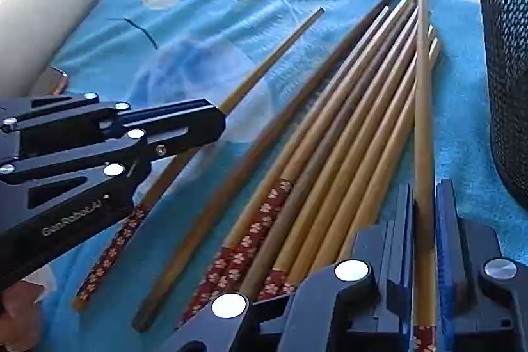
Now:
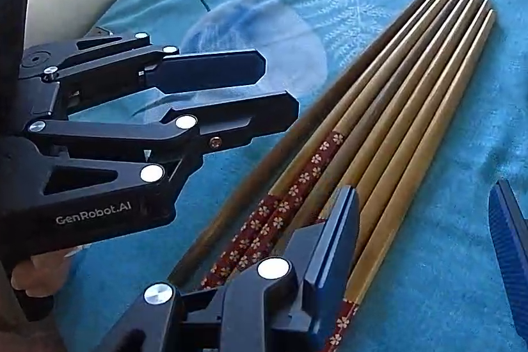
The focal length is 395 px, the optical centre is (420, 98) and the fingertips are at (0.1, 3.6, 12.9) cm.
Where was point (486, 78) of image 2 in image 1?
[432, 113]
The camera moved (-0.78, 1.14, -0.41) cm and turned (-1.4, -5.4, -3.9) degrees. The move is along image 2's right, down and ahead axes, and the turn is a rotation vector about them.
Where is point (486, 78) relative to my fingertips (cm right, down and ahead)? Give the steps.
In image 1: (432, 113)
Lens distortion: small
Without the rotation = (432, 113) rotated by (1.4, 5.4, 3.9) degrees = (469, 105)
Parallax in y = 105 - 78 = 27 px
Pixels from centre = 105 - 98 = 7 px
Depth = (focal length * move down - pixels from centre * move ahead) / parallax = (395 * 1.14 - 7 * (-0.41)) / 27 = (450.3 - (-2.87)) / 27 = 453.17 / 27 = 16.8 cm
Right of the camera = (x - centre x) * depth / focal length = (486 - 420) * 16.8 / 395 = 2.8 cm
Down from the camera = (y - centre y) * depth / focal length = (78 - 98) * 16.8 / 395 = -0.9 cm
From the fingertips = (right, down, depth) - fingertips = (2.8, -0.9, 16.8) - (0.1, 3.6, 12.9) = (2.7, -4.5, 3.9) cm
Would the fingertips close on that exact spot? no
